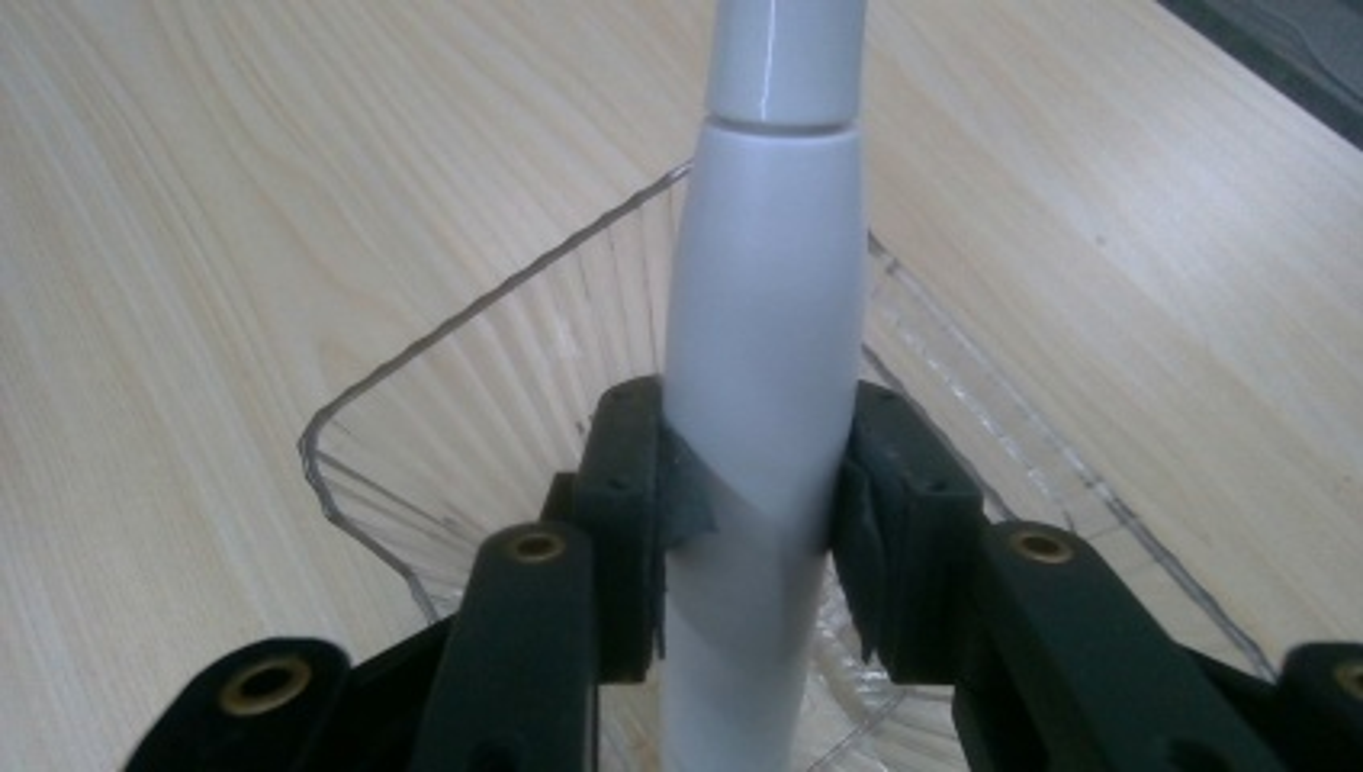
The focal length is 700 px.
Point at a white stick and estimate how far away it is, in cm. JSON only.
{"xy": [769, 284], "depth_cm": 7.7}
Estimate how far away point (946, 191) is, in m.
0.25
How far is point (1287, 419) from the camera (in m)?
0.22
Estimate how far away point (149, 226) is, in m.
0.25
